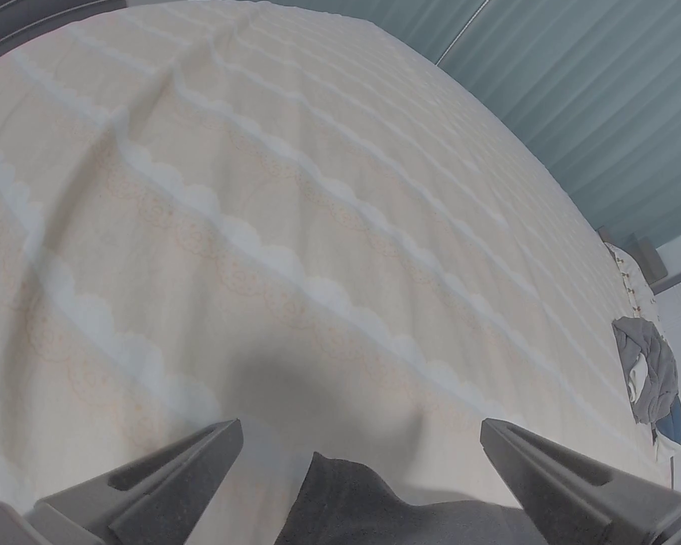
From where the camera stands, is pixel <555, 287> or pixel <350, 137> closer?
pixel <350, 137>
Estimate how far from the lens pixel <334, 95> is. Use cm.
26.2 cm
Pixel <329, 67> and pixel <301, 159>: which one is nearer to the camera?
pixel <301, 159>
